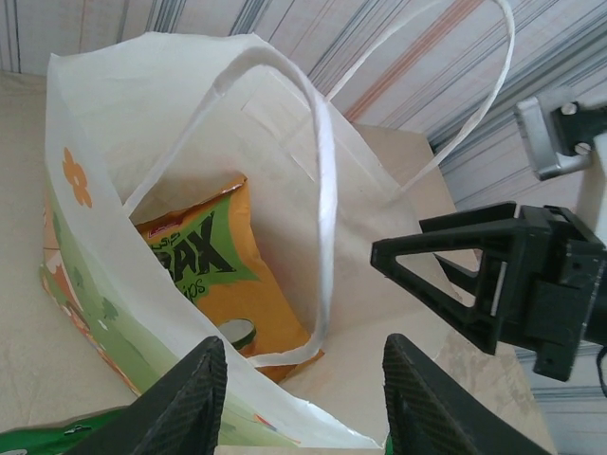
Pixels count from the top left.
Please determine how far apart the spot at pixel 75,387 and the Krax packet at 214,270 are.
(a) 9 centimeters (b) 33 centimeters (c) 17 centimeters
c
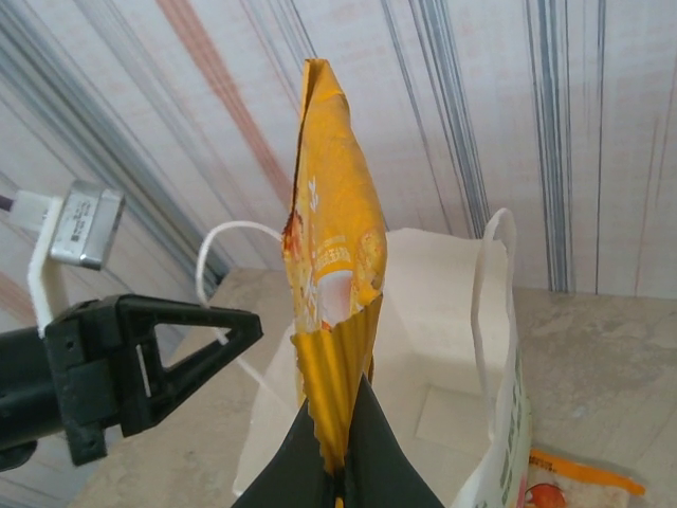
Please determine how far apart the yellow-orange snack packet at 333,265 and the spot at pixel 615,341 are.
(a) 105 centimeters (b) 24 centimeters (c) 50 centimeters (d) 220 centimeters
c
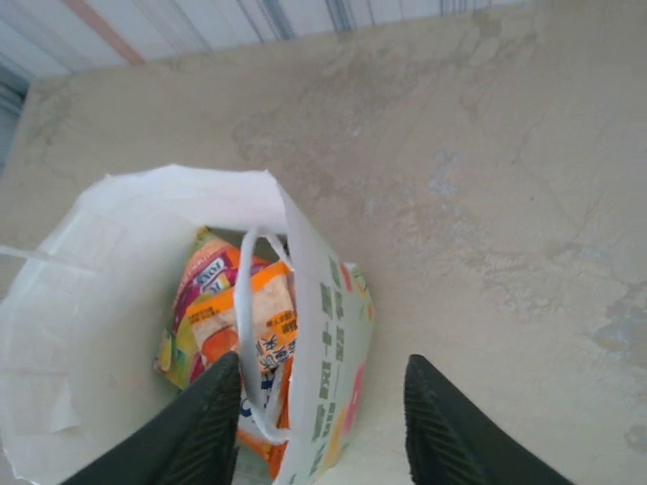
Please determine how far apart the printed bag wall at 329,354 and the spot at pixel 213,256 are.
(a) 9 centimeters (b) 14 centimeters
b
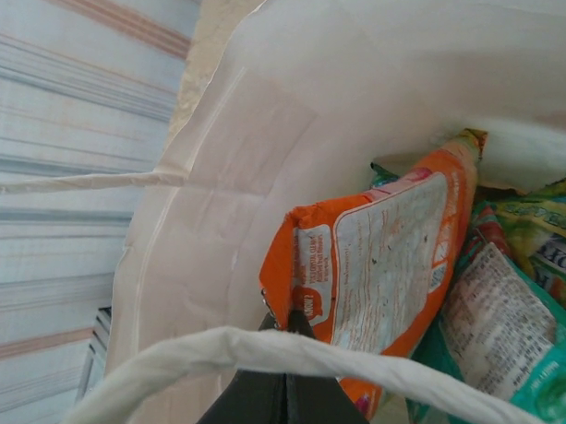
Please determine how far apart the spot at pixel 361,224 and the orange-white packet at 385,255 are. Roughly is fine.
2 centimeters
